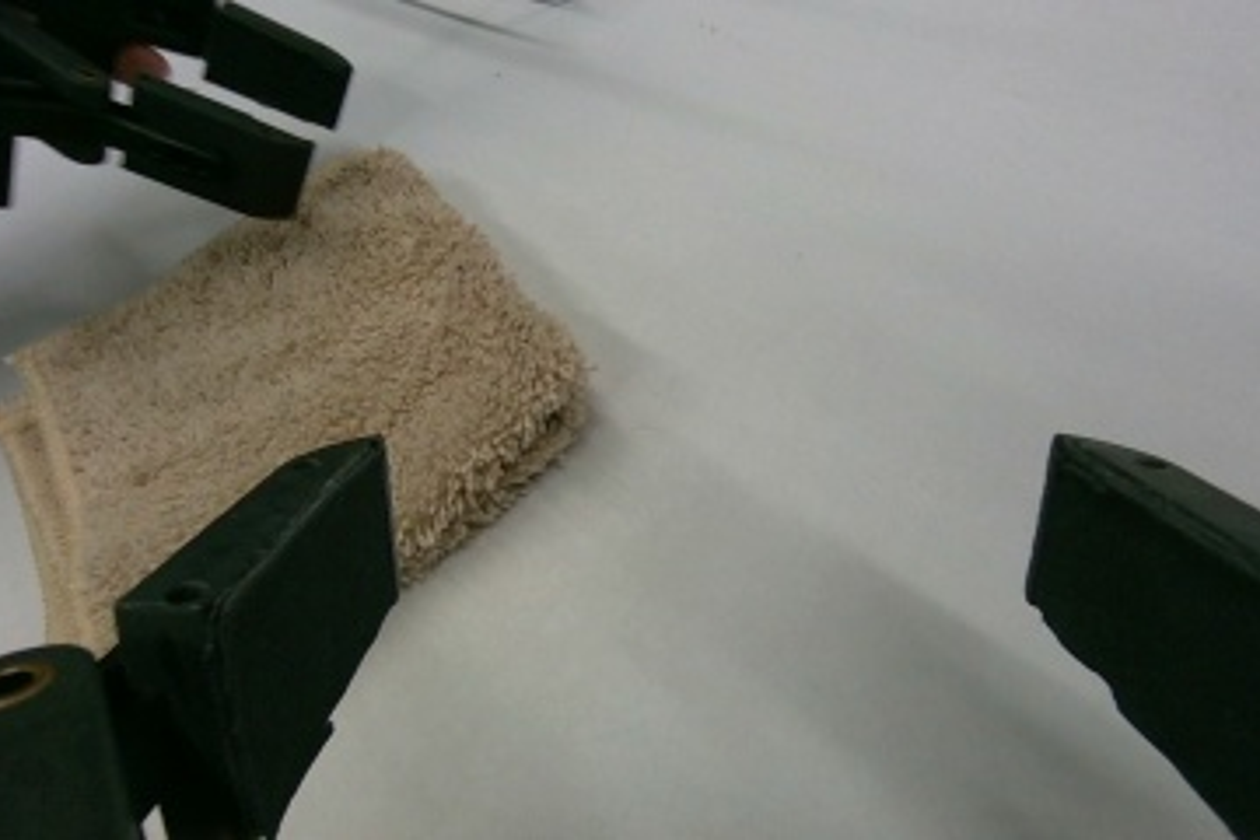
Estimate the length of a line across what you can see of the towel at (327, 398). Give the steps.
Real span ≈ 14.0 cm
Endpoints: (38, 573), (515, 286)
Span in the image = √((515 - 38)² + (573 - 286)²) = 557 px
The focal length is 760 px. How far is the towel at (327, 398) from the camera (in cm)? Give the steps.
Depth = focal length × real span / span in the image = 760 × 14.0 / 557 = 19.1 cm
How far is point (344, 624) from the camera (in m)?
0.081
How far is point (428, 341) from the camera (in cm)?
19.0
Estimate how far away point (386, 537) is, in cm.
9.2
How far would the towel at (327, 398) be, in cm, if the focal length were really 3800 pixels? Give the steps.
Depth = focal length × real span / span in the image = 3800 × 14.0 / 557 = 95.5 cm
